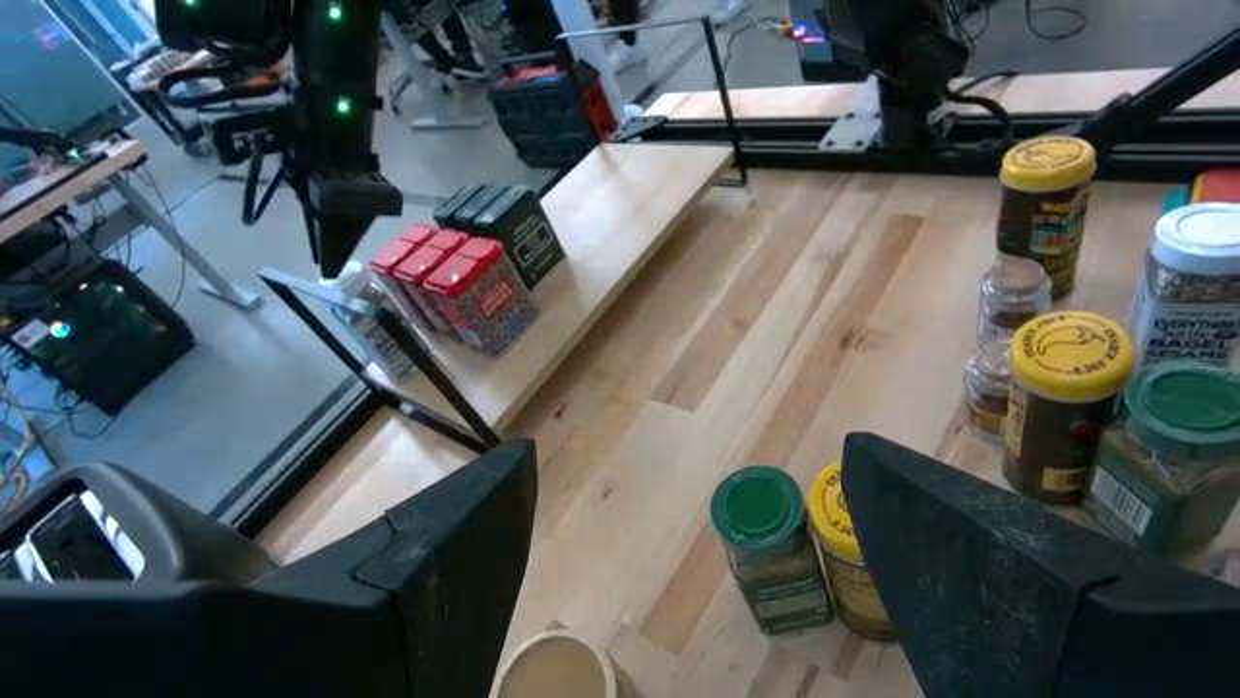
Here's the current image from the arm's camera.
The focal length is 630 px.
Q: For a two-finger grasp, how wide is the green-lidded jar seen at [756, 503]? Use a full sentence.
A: The physical width of the green-lidded jar seen at [756, 503] comes out to 39mm.
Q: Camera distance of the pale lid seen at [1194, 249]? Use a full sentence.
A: The camera sees the pale lid seen at [1194, 249] at a depth of 309mm.
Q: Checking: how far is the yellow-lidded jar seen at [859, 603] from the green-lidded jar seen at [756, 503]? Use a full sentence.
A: In the real scene, the yellow-lidded jar seen at [859, 603] and the green-lidded jar seen at [756, 503] are separated by 75mm, point to point.
